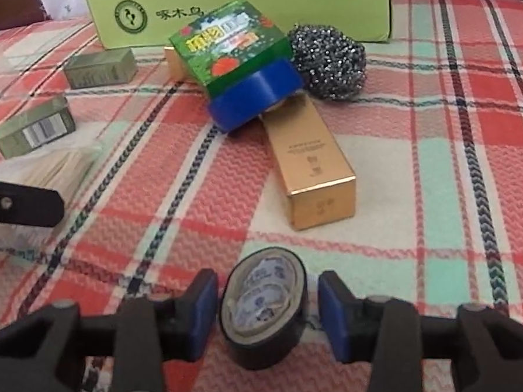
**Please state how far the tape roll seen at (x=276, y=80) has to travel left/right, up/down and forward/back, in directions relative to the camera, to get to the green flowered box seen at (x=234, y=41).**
left by 2.6 centimetres / up by 3.4 centimetres / forward by 3.6 centimetres

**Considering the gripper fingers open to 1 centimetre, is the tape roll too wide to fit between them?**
yep

